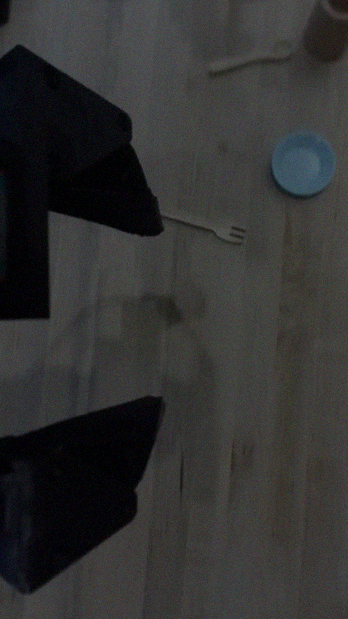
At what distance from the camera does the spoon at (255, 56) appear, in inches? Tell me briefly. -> 17.7 in or so.
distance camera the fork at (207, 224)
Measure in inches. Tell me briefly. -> Close to 17.3 in.
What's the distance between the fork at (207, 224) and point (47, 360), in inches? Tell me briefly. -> Around 10.2 in, point to point.
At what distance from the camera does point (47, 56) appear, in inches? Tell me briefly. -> 18.1 in.
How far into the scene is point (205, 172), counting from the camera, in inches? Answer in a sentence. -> Its depth is about 17.5 in.
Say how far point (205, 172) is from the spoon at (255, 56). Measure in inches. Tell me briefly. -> 6.4 in or so.
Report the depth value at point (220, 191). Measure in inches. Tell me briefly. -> Roughly 17.4 in.
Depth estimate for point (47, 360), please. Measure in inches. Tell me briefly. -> 17.1 in.
